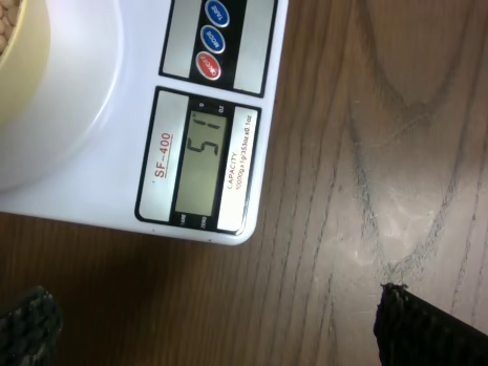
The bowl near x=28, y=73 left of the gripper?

yes

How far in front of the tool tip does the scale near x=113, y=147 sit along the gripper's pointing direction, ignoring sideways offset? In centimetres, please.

8.6 centimetres

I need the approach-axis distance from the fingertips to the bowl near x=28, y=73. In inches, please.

2.3 inches

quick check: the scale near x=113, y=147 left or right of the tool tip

left

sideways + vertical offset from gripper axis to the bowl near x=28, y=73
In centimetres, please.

6.9 centimetres to the left, 5.6 centimetres up

